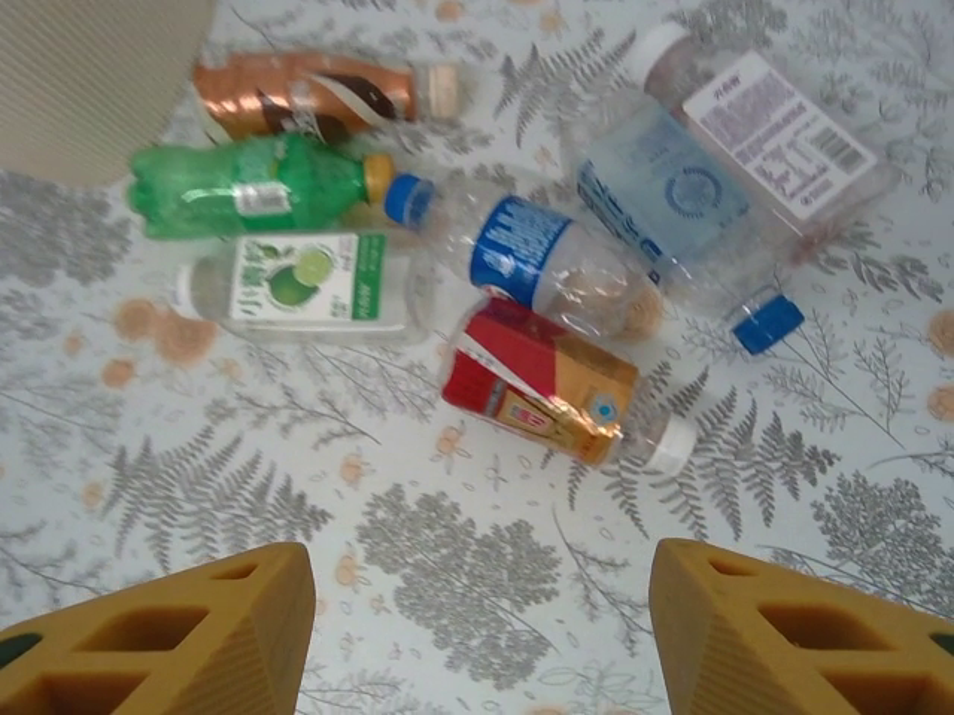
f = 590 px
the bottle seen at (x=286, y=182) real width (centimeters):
6
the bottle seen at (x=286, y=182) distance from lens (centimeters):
35
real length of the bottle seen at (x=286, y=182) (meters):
0.16
